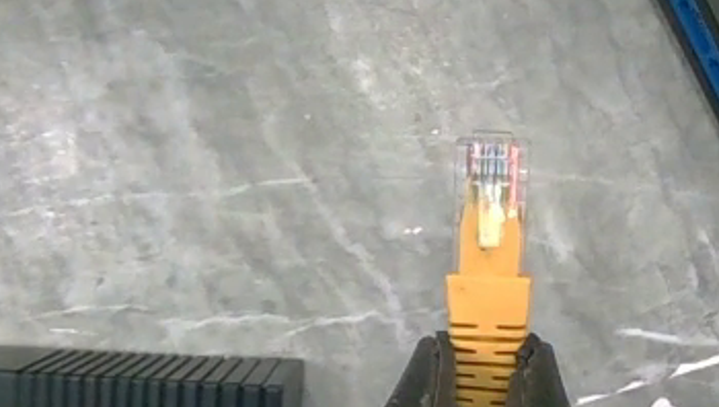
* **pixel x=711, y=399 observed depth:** 0.20 meters.
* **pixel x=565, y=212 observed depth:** 0.20 meters.
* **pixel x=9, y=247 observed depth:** 0.21 meters.
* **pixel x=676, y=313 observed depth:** 0.20 meters.
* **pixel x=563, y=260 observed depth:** 0.20 meters.
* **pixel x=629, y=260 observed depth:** 0.20 meters.
